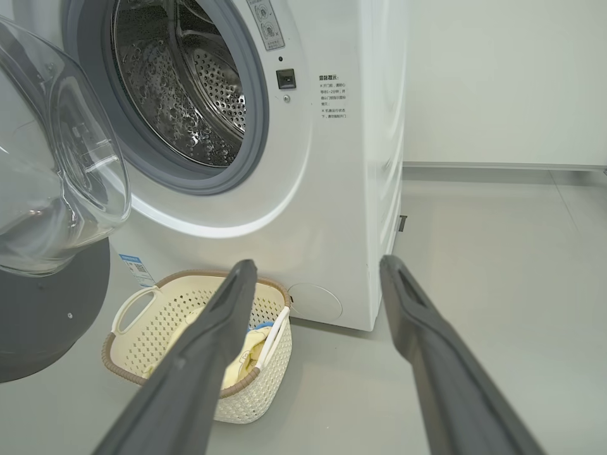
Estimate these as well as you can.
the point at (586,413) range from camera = 17.0 inches
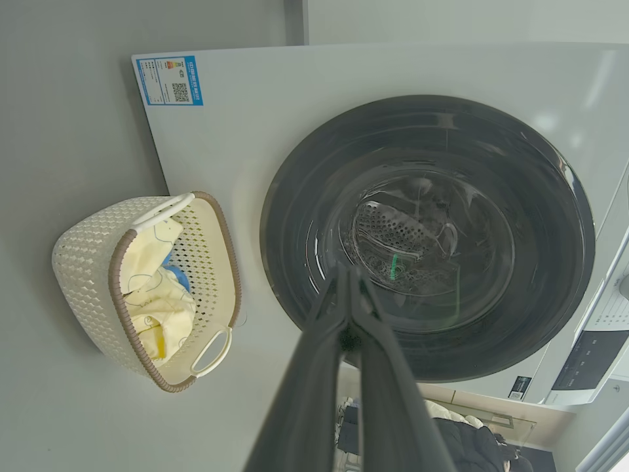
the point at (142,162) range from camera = 22.8 inches
